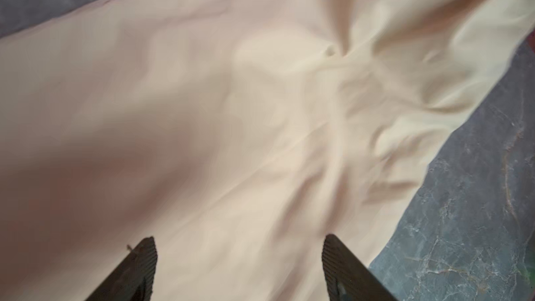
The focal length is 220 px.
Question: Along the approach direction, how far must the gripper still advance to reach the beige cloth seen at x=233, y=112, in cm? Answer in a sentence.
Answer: In the pointing direction, the distance still to close between the jaws and the beige cloth is 11.7 cm.

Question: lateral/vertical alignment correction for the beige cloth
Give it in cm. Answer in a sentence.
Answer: Depth aside, aligning with the beige cloth needs a move of 0.3 cm left and 0.5 cm up.

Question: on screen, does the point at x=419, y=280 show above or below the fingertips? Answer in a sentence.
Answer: The point at x=419, y=280 appears below the fingertips in the camera image.

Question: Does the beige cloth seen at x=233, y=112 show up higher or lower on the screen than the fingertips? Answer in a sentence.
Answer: The beige cloth seen at x=233, y=112 is higher in the photo.

